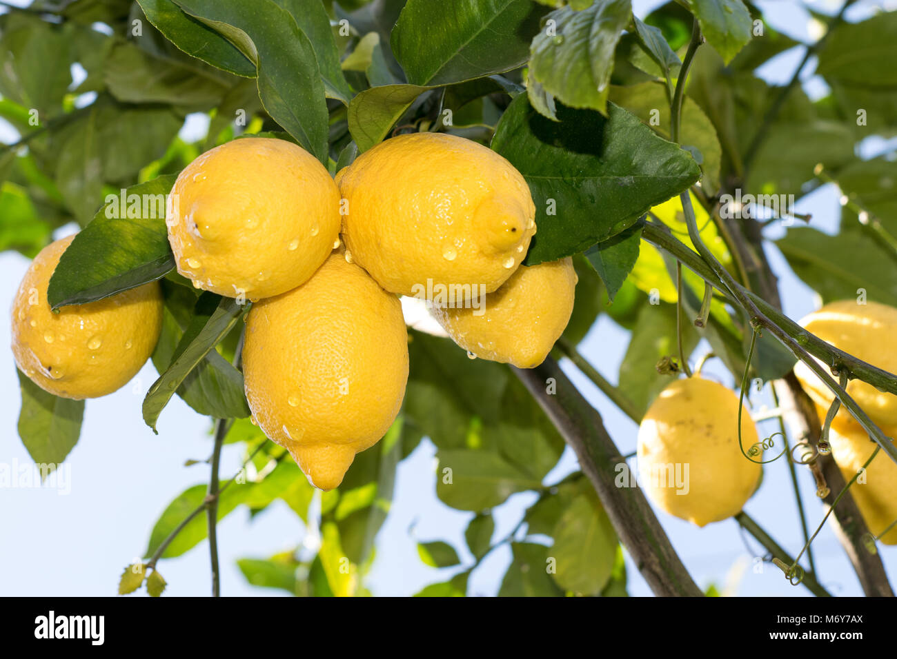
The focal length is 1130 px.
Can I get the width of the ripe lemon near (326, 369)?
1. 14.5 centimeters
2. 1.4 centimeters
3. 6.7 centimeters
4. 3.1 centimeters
3. 6.7 centimeters
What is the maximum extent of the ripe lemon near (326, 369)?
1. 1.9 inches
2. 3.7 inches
2. 3.7 inches
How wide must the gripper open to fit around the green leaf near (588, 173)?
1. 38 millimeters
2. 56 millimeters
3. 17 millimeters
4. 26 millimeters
2. 56 millimeters
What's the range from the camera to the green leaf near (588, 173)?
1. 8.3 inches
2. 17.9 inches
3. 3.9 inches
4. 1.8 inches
2. 17.9 inches
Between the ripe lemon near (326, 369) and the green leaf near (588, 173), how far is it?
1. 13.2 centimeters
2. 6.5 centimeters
1. 13.2 centimeters
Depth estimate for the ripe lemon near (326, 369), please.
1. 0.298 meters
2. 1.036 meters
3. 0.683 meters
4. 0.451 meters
4. 0.451 meters
